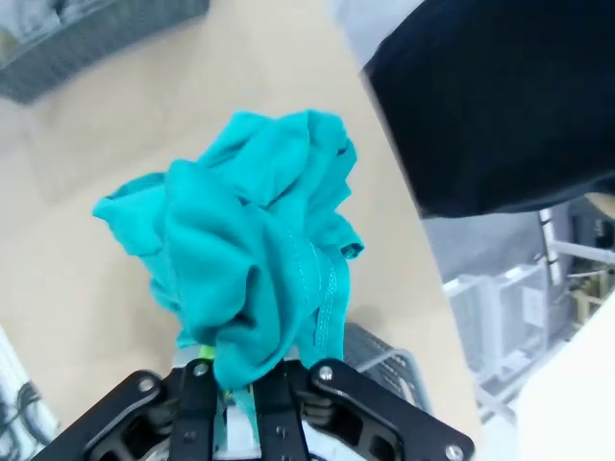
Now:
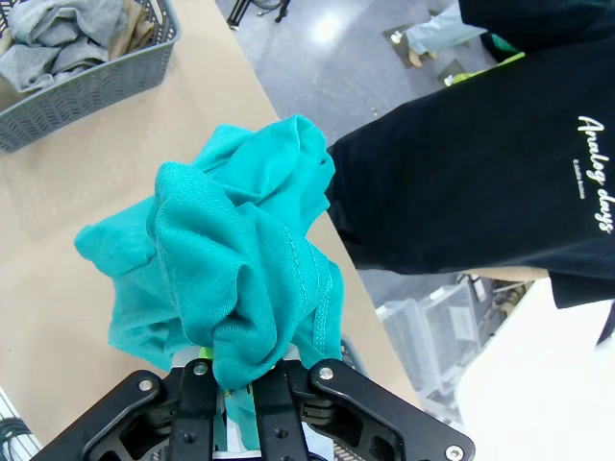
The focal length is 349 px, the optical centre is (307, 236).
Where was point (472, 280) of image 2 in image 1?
[549, 262]
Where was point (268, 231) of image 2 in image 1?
moved
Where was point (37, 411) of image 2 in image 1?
[53, 385]
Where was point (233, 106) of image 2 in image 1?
[298, 43]
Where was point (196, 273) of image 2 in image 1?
moved
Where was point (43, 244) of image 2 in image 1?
[62, 206]
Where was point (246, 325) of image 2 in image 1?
moved
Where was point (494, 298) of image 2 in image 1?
[567, 283]
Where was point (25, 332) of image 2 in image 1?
[41, 303]
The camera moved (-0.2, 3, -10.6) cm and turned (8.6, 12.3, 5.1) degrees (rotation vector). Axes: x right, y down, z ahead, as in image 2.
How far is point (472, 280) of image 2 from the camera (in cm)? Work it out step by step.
In image 1: (549, 262)
Lens distortion: too large to triangulate
Estimated depth ≈ 191.0 cm
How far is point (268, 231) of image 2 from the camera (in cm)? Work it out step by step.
In image 1: it moved, so can't triangulate
Estimated depth ≈ 10.7 cm
